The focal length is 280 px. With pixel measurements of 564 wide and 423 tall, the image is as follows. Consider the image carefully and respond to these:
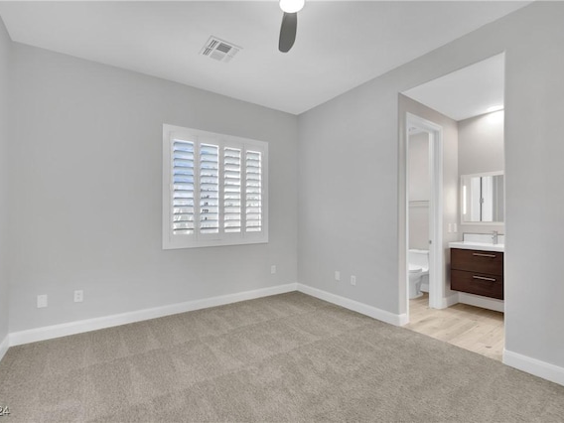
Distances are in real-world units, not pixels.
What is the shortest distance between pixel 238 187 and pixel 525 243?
9.75 ft

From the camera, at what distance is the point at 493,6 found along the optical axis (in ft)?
7.35

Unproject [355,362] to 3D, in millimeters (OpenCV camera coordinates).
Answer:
(597, 1232, 2342)

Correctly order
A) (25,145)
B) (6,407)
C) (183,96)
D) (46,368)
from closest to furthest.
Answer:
(6,407) < (46,368) < (25,145) < (183,96)

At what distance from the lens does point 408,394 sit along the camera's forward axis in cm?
194

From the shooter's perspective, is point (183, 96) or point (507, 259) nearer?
point (507, 259)

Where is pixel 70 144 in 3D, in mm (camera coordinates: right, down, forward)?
(-2099, -666, 2746)

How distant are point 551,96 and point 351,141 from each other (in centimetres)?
187

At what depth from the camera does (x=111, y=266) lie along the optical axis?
295 cm

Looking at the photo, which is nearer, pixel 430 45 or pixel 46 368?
pixel 46 368

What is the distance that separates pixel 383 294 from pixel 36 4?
13.4ft

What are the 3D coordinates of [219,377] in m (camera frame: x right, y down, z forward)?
(-0.46, 1.22, 2.08)

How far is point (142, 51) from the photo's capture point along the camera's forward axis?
2725mm

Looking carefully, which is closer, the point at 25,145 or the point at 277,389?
the point at 277,389

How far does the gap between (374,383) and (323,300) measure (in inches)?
77.7

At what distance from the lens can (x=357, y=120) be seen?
3.58 m

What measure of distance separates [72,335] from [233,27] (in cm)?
324

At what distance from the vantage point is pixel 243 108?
156 inches

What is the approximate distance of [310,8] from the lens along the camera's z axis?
2.21 meters

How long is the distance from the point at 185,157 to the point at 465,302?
13.7 ft

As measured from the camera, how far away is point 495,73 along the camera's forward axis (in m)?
2.74

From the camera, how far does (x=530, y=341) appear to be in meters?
2.24

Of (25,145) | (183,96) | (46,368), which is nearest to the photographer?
(46,368)
